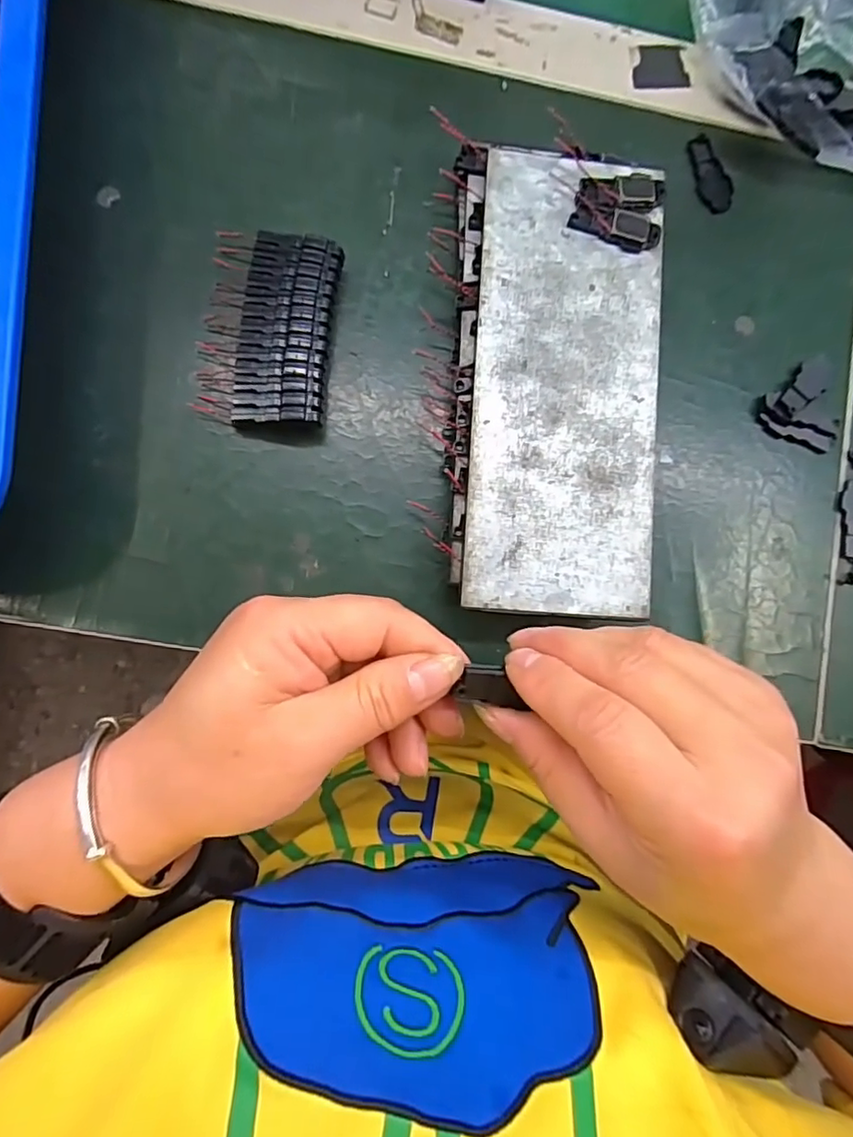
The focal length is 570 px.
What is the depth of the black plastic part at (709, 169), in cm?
28.3
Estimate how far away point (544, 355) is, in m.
0.24
